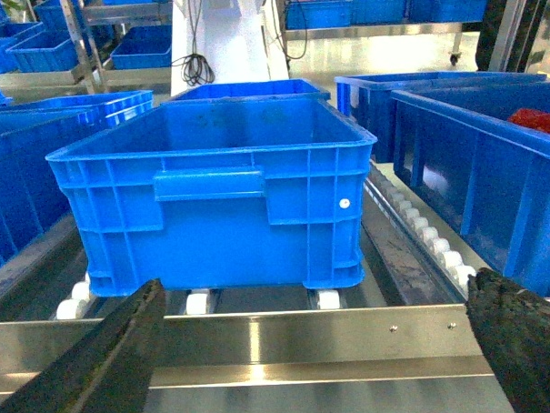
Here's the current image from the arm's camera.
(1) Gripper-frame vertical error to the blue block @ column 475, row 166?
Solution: 9.3 cm down
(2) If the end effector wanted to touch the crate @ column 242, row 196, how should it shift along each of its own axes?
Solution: 3.3 cm left; 7.7 cm down; 23.1 cm forward
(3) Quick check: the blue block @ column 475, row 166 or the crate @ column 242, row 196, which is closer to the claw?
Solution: The crate
